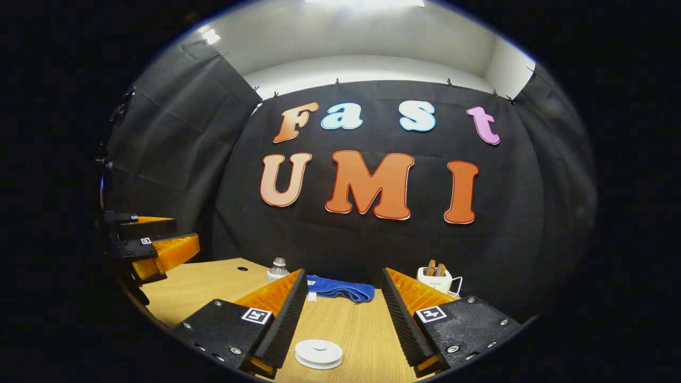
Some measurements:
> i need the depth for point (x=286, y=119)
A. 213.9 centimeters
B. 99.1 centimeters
B. 99.1 centimeters
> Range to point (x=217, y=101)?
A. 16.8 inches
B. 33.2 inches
B. 33.2 inches
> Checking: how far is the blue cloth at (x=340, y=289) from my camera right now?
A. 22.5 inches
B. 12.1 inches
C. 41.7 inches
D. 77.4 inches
A. 22.5 inches
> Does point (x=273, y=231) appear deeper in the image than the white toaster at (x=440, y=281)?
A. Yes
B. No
A. Yes
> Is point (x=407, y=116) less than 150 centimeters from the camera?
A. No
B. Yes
B. Yes
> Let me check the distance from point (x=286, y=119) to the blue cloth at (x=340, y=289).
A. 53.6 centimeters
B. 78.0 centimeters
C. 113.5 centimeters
C. 113.5 centimeters
